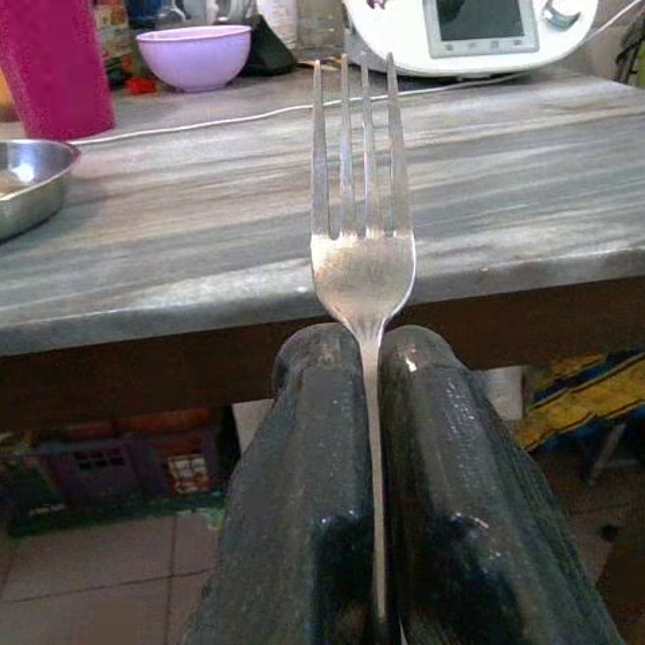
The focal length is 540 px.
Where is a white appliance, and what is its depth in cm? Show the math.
Position in the image: (436, 36)
Edge pixels: (347, 38), (583, 38)
Size in pixels = 583 − 347 = 236 px
True size ≈ 25.3 cm
Distance = focal length × true size / size in pixels = 540 × 25.3 / 236 = 57.9 cm
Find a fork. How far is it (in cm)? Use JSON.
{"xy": [364, 262], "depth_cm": 12.1}
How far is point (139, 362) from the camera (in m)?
0.259
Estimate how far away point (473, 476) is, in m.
0.060
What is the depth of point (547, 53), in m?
0.579
